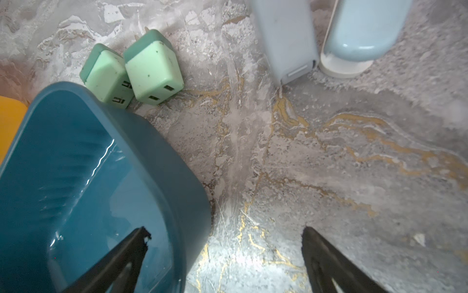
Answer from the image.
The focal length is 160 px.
**From where this photo was taken, how far away is the dark blue plastic storage bin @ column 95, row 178?**
7.5 inches.

**Find the gripper displacement, left-right and up-down in the camera view, that aligns it with the mint green plug @ column 103, row 74.**
4.6 inches left / 2.9 inches up.

**how much further forward from the fingertips to the mint green plug @ column 103, row 74**
4.0 inches.

**Sideways distance, fingertips to the dark blue plastic storage bin?**
6.0 inches left.

